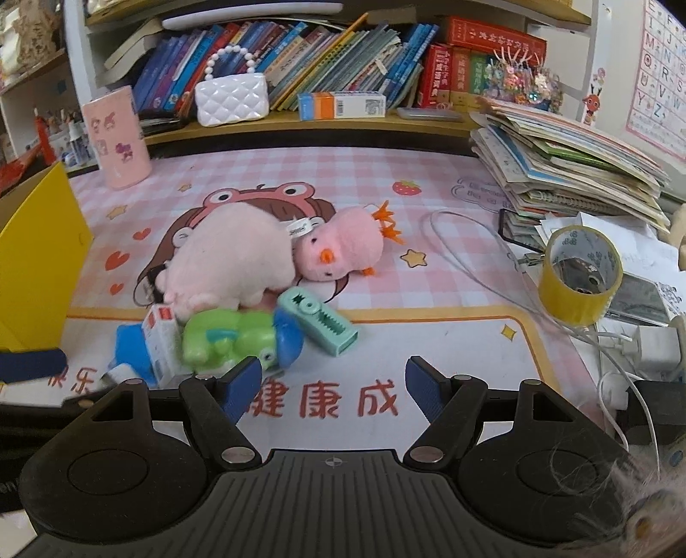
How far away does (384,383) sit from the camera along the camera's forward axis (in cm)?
20.9

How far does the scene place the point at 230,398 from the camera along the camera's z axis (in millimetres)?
99

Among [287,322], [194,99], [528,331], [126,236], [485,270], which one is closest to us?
[287,322]

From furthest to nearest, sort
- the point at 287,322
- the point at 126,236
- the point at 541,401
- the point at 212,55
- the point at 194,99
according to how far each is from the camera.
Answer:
the point at 194,99
the point at 212,55
the point at 126,236
the point at 287,322
the point at 541,401

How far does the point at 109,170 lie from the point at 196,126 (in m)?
0.179

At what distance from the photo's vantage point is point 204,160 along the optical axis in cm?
47.6

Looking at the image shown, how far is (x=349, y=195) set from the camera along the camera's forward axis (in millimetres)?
379

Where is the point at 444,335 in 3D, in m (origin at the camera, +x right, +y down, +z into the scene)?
(0.087, 0.038, 0.235)

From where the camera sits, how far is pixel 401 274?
0.283 metres

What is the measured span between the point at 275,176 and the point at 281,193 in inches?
2.13

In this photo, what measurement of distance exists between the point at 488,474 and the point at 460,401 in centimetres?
3.0

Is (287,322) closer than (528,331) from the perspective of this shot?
Yes

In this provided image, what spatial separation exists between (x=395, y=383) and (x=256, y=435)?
0.323 ft

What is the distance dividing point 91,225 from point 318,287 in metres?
0.357

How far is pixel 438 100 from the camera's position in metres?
0.513

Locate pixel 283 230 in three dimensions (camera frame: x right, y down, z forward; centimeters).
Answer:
(-3.6, -4.1, 23.7)

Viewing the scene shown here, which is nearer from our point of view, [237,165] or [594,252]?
[594,252]

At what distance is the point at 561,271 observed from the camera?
0.842ft

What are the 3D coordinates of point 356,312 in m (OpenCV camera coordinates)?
(0.020, 0.021, 0.253)

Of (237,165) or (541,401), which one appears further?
(237,165)

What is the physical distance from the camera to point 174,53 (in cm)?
43.4

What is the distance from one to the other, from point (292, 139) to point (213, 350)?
443 mm

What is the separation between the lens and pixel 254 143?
1.698ft
